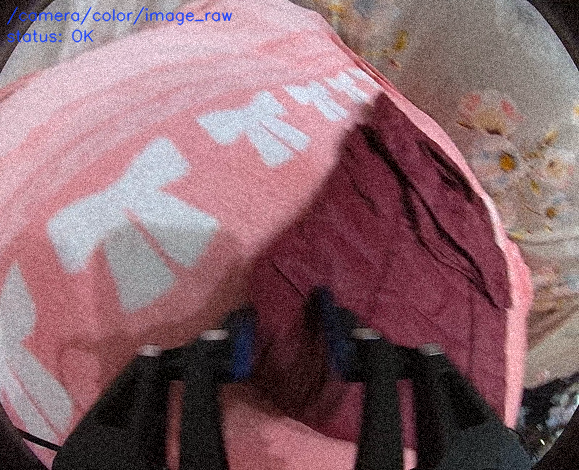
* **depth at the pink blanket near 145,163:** 12.5 centimeters.
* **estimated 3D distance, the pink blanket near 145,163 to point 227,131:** 7.5 centimeters.
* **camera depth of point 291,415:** 9.2 centimeters.
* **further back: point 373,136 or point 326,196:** Point 373,136.
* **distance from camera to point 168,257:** 11.0 centimeters.
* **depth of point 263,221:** 14.9 centimeters.
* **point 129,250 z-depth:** 10.1 centimeters.
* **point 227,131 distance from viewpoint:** 17.0 centimeters.
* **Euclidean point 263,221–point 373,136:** 20.4 centimeters.
